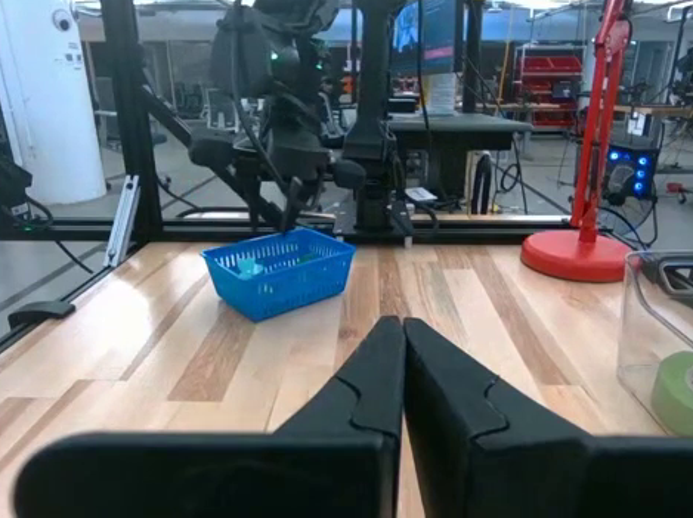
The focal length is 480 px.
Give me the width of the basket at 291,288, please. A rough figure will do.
16 centimeters
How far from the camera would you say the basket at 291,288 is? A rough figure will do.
52 centimeters
